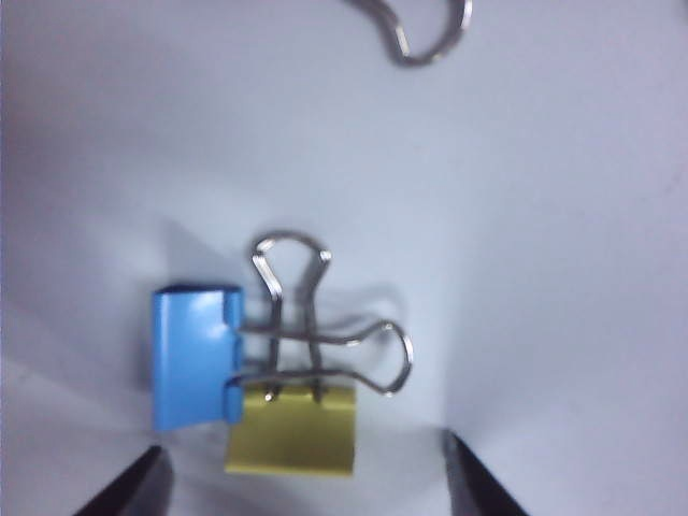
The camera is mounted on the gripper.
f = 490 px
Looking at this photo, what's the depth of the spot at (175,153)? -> 8.9 centimeters
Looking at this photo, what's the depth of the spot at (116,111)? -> 8.7 centimeters
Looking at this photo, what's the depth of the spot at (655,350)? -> 9.4 centimeters
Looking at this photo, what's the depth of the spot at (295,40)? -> 8.1 centimeters
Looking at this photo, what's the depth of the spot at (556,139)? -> 8.3 centimeters
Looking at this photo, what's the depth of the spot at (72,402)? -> 10.7 centimeters
